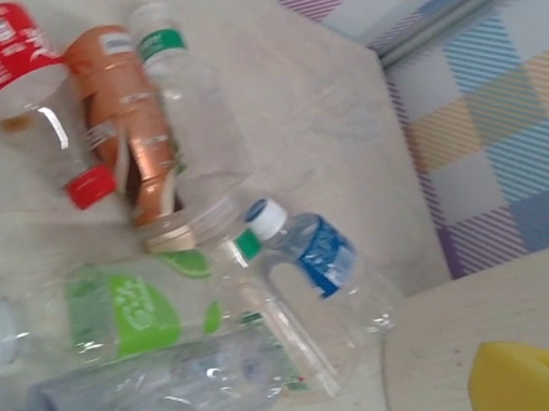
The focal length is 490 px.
Looking at this image, which object is closer to the gripper's fingertips: the green-label bottle near (119, 314) or the red-label bottle near (3, 60)? The green-label bottle.
In this shot, which object is farther from the gripper's fingertips, the blue-label bottle near (324, 255) or the copper bottle near (119, 116)? The blue-label bottle.
